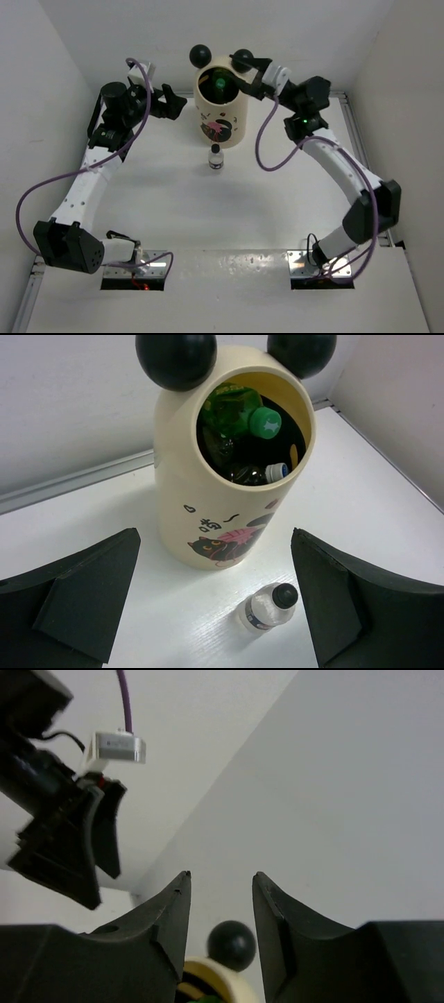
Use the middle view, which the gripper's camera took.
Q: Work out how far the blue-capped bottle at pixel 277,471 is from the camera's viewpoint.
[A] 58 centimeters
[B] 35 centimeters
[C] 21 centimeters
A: [B]
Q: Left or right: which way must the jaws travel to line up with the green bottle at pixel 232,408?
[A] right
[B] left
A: [A]
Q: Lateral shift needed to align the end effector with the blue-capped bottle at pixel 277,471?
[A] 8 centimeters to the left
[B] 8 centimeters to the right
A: [B]
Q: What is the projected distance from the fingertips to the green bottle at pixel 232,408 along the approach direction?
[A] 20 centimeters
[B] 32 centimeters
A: [A]
